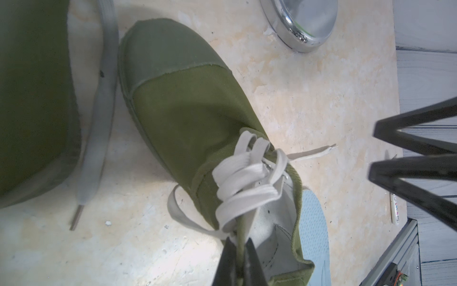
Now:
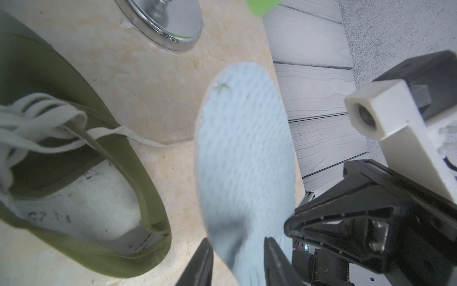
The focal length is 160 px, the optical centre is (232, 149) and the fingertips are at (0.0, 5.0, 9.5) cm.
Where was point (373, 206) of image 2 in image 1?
out of view
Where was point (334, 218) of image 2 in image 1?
out of view
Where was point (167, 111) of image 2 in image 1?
[291, 124]
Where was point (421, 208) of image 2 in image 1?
out of view
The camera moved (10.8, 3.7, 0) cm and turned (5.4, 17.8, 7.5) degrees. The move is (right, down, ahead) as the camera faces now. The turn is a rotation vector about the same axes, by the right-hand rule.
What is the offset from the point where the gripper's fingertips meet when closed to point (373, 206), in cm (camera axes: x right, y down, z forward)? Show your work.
In image 1: out of view, so can't triangulate
Estimated depth ≈ 11.0 cm
Right of the camera ≈ 9.7 cm
Down from the camera ≈ 3.6 cm
From the fingertips = (right, down, depth) - fingertips = (9.7, 3.6, 11.0) - (0.0, 5.0, 9.5) = (9.7, -1.4, 1.5) cm
Between the fingers? no
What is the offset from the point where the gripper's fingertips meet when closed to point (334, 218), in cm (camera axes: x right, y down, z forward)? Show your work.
In image 1: out of view, so can't triangulate
Estimated depth ≈ 12.2 cm
Right of the camera ≈ 7.8 cm
Down from the camera ≈ 4.9 cm
From the fingertips = (right, down, depth) - fingertips = (7.8, 4.9, 12.2) - (0.0, 5.0, 9.5) = (7.8, -0.1, 2.7) cm
Between the fingers? no
